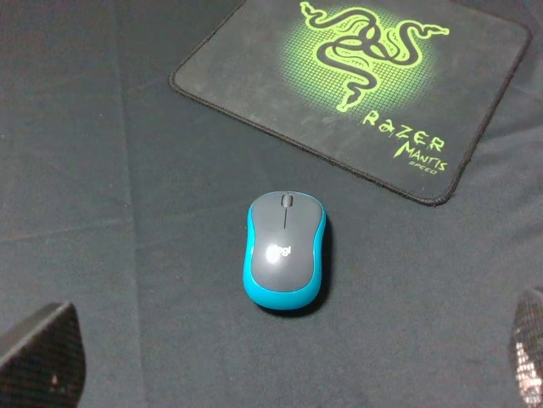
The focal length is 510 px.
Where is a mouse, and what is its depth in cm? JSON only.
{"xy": [285, 220], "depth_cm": 35.3}
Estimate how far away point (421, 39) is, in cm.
50.4
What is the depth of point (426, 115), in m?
0.454
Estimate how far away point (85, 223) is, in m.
0.391
